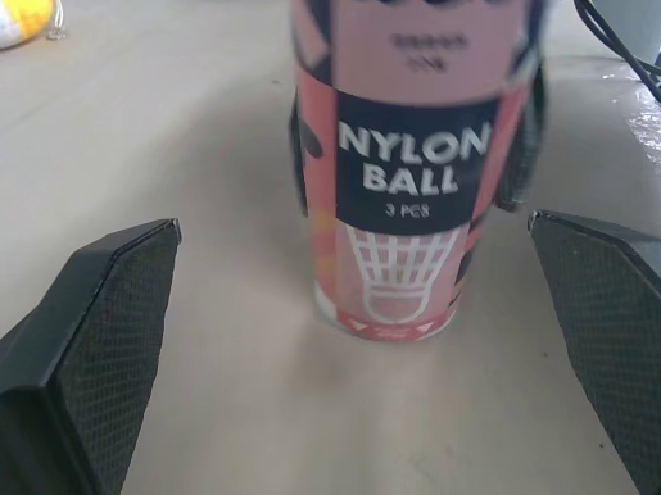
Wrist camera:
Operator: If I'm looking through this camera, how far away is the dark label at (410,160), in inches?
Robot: The camera sees the dark label at (410,160) at a depth of 4.6 in.
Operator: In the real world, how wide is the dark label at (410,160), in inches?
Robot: Width-wise, the dark label at (410,160) comes in at 1.4 in.
